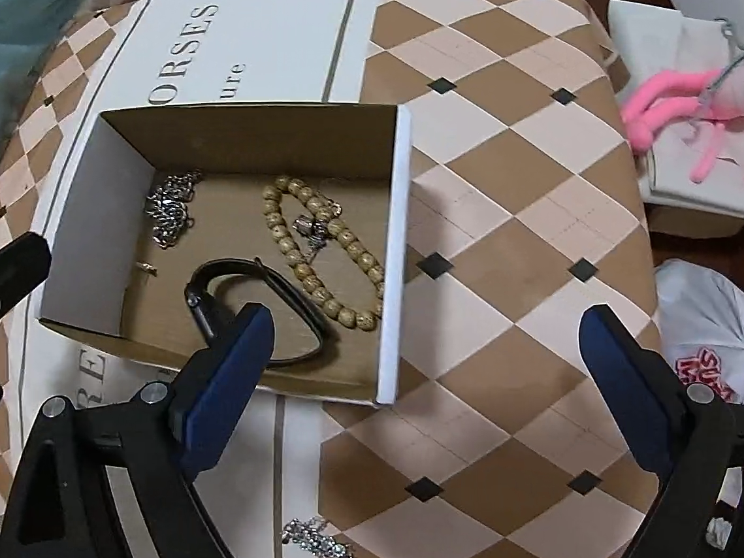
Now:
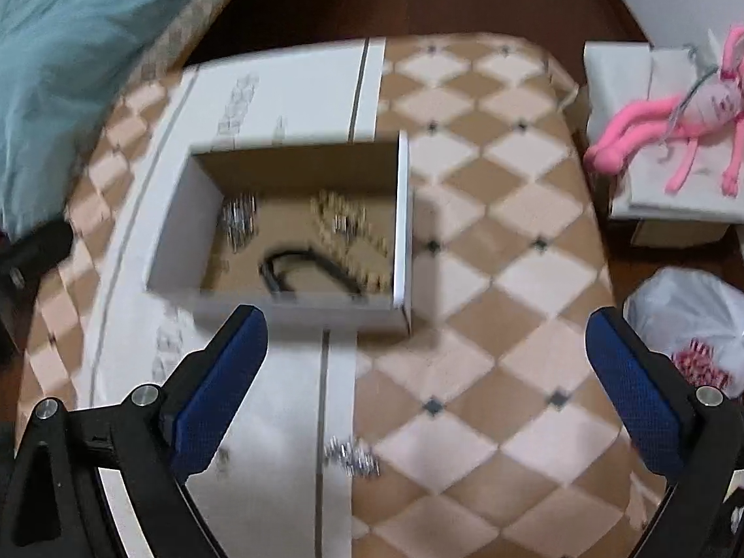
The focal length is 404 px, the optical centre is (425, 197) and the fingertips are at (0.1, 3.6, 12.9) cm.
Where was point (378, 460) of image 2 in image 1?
[351, 546]
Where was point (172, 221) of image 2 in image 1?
[73, 206]
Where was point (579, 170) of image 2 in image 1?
[632, 164]
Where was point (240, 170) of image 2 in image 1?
[176, 134]
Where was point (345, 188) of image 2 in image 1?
[319, 171]
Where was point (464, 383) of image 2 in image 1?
[466, 462]
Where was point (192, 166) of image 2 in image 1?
[102, 129]
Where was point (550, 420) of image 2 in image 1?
[571, 507]
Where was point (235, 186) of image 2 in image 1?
[168, 156]
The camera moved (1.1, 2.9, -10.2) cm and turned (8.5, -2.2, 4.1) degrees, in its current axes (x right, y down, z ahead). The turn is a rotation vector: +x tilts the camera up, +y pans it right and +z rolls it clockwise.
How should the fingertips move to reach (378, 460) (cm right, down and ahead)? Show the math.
In image 1: (351, 546)
Lens distortion: too large to triangulate
Estimated depth ≈ 22.2 cm
Right of the camera ≈ -3.1 cm
Down from the camera ≈ 17.2 cm
From the fingertips = (right, down, depth) - fingertips = (-3.1, 17.2, 22.2) - (0.1, 3.6, 12.9) = (-3.2, 13.6, 9.3) cm
Between the fingers? no
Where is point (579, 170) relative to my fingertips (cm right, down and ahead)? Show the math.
In image 1: (632, 164)
Lens distortion: too large to triangulate
Estimated depth ≈ 34.1 cm
Right of the camera ≈ 13.7 cm
Down from the camera ≈ -2.3 cm
From the fingertips = (right, down, depth) - fingertips = (13.7, -2.3, 34.1) - (0.1, 3.6, 12.9) = (13.6, -5.9, 21.2) cm
Between the fingers? no
